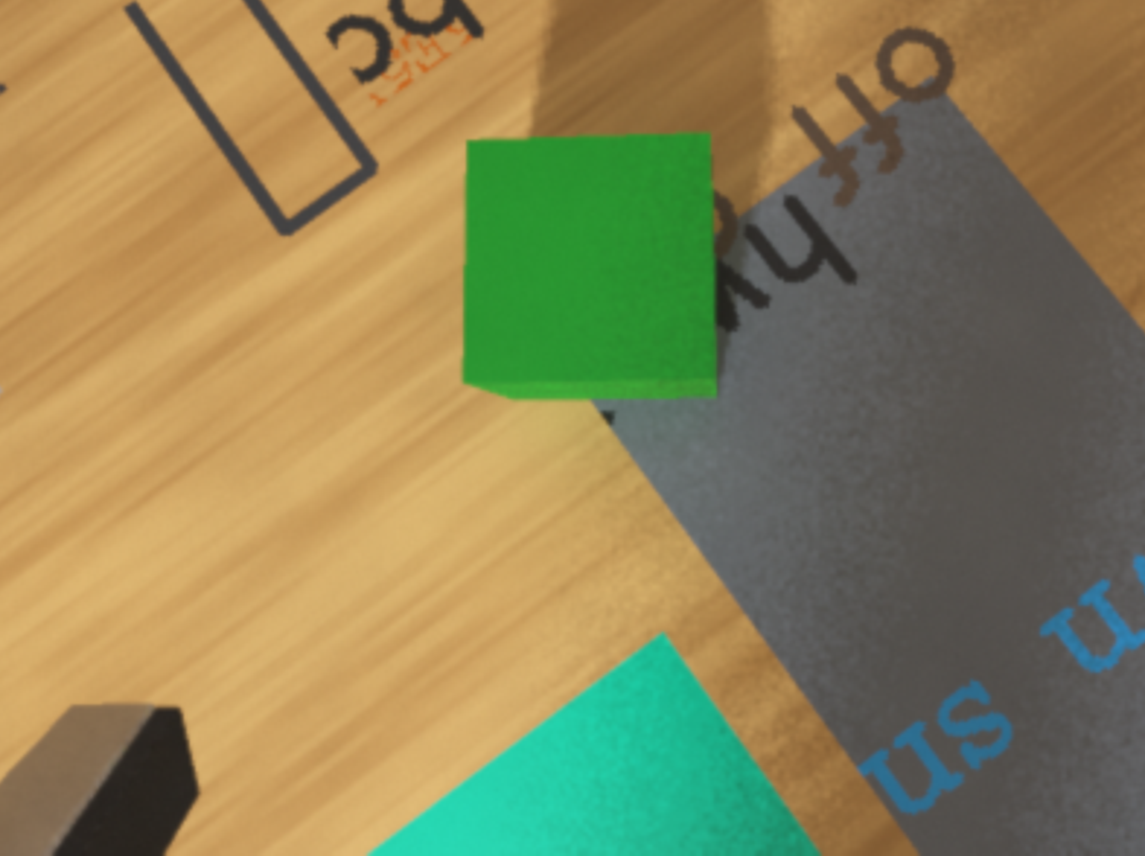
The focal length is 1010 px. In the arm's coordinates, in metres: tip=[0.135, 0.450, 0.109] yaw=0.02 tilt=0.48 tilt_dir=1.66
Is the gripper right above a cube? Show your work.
Cube: at (589, 266)
Going straight down, the gripper lands at: (709, 597)
Gap right in the image ≈ -0.019 m
Gap up in the image ≈ 0.060 m
Image right, in the arm's axes = (cos(yaw), sin(yaw)) = (cos(0.02), sin(0.02)) = (1.000, 0.020)
Image up, in the arm's axes = (-sin(yaw), cos(yaw)) = (-0.020, 1.000)
Move = gap right · image right + gap up · image up = -0.019 · (1.000, 0.020) + 0.060 · (-0.020, 1.000) = (-0.020, 0.060) m
Goal = tip + move = (0.135, 0.450) + (-0.020, 0.060) = (0.115, 0.510) m
Distance to move = √((-0.020)² + 0.060²) = 0.063 m
Lined up (within 0.02 m)? 0.063 ≥ 0.02, so no
